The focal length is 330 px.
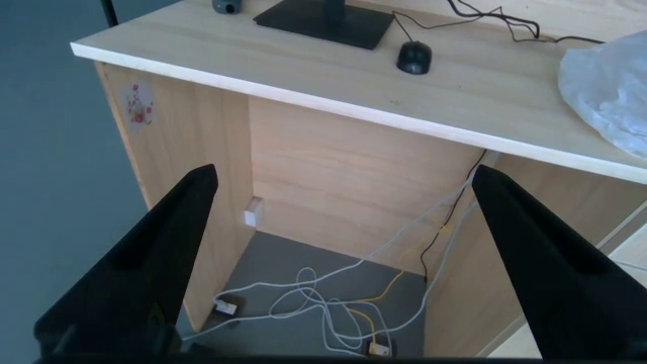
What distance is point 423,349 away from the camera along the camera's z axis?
3.765 feet

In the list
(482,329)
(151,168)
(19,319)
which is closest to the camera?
(151,168)

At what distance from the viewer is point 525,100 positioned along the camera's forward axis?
18.35 inches

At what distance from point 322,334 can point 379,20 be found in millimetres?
975

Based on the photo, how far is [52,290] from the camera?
1234 mm

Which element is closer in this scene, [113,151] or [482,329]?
[482,329]

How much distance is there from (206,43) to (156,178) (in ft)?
1.01

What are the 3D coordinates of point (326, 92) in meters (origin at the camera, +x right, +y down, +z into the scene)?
(0.001, -0.120, 0.407)

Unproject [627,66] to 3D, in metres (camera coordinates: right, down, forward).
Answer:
(0.382, -0.158, 0.418)

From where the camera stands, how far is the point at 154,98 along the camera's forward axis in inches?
22.99

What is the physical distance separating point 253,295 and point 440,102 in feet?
3.35

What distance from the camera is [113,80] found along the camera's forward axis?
488 millimetres

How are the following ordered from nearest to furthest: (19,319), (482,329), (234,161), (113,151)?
(482,329), (234,161), (19,319), (113,151)

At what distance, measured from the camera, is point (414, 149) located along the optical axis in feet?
3.15

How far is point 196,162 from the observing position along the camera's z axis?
788 mm

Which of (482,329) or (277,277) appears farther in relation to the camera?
(277,277)

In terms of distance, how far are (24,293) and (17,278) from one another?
0.08 metres

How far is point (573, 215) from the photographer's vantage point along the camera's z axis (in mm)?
554

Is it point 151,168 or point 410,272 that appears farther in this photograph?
point 410,272

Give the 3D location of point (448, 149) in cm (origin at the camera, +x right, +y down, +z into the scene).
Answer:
(34.7, -11.7, 93.8)

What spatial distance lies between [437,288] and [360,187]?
1.421ft

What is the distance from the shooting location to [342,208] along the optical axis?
1.19m

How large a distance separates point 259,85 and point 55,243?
4.802ft
